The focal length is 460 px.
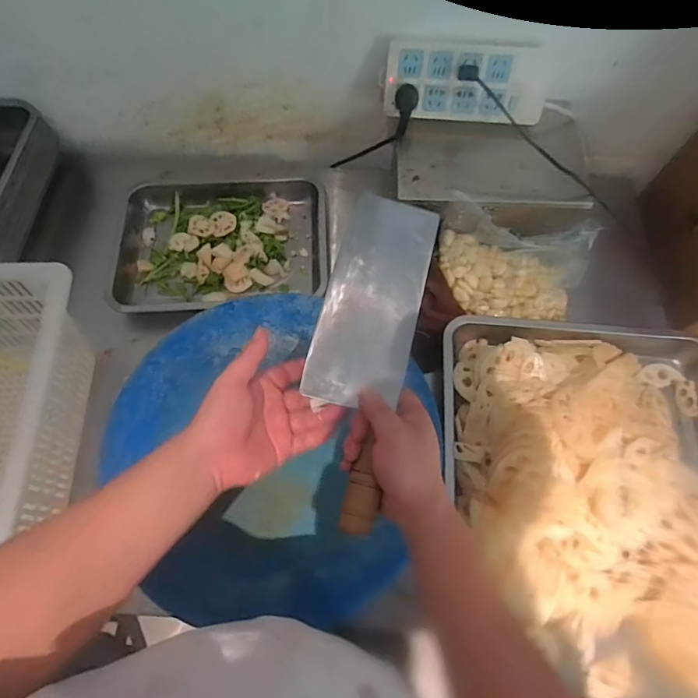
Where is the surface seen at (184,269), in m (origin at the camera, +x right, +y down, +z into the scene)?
(-0.274, -0.133, 0.758)

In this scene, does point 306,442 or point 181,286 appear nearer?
point 306,442

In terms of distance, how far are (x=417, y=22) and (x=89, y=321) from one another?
0.66 meters

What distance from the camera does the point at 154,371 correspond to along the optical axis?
0.61 m

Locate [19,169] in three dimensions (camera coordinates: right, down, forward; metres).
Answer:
(-0.534, -0.291, 0.738)

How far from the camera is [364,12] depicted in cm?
62.2

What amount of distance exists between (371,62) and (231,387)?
0.56m

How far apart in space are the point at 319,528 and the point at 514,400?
29.5 cm

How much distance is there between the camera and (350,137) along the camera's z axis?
808 millimetres

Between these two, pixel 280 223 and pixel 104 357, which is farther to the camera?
pixel 280 223

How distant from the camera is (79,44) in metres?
0.75

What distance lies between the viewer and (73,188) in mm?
918

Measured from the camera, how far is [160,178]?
0.87 metres

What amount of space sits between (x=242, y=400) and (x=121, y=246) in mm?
525

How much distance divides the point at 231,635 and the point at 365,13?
0.73 meters

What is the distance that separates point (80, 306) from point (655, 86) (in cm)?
95.5

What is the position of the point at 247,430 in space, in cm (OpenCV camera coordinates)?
(-8.9, 7.1, 39.7)

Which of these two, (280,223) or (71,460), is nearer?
(71,460)

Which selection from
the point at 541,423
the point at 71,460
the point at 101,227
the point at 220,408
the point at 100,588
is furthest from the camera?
the point at 101,227

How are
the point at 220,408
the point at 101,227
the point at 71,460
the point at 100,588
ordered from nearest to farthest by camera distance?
the point at 100,588
the point at 220,408
the point at 71,460
the point at 101,227

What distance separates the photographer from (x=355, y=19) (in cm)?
62.8

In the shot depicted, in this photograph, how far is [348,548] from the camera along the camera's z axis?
0.54 metres

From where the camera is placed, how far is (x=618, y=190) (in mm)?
868
